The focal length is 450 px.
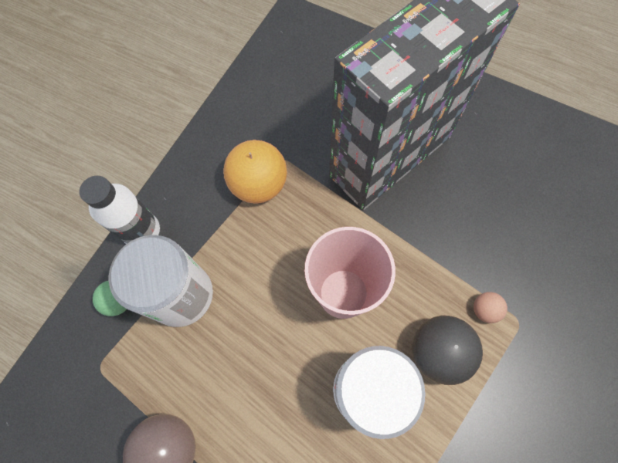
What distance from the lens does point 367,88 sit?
351mm

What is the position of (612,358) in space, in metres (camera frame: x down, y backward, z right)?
(0.138, -0.483, 0.329)

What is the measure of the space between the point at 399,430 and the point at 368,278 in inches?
6.66

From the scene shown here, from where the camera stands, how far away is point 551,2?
1.811m

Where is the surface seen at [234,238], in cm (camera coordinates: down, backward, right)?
(0.9, -53.6, -9.0)

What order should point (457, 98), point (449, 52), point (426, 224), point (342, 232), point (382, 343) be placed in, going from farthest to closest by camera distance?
1. point (426, 224)
2. point (382, 343)
3. point (457, 98)
4. point (342, 232)
5. point (449, 52)

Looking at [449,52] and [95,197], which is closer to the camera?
[449,52]

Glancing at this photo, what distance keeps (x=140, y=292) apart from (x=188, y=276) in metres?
0.044

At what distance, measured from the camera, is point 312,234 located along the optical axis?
0.535m

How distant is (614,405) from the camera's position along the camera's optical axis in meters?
0.468

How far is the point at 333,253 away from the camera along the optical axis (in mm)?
462

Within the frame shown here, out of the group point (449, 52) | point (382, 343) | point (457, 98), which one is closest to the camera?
point (449, 52)

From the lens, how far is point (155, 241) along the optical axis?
1.378 ft

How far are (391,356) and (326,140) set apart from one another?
304 mm

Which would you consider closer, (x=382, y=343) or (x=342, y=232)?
(x=342, y=232)

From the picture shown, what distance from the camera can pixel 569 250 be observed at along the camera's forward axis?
0.524 metres

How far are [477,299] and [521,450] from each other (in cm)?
15.6

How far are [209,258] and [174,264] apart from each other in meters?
0.116

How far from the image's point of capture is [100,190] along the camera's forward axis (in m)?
0.432

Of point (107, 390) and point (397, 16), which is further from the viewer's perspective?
point (107, 390)

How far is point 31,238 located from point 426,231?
1467 millimetres

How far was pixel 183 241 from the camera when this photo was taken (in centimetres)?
53.8

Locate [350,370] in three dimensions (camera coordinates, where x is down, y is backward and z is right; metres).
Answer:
(0.118, -0.378, 0.035)
